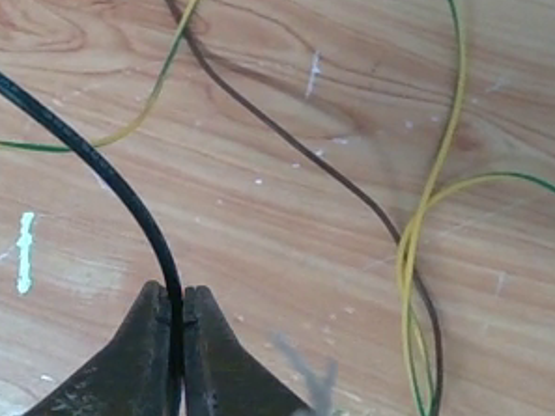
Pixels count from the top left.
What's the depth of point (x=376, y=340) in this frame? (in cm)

22.1

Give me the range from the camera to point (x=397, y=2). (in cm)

21.2

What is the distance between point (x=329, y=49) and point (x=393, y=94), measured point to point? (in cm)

2.2

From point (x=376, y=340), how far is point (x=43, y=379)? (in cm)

10.4

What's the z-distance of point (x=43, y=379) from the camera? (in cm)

22.4

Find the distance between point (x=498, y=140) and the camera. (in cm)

21.5

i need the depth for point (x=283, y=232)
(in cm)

21.9

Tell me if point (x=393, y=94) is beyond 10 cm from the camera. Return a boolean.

True

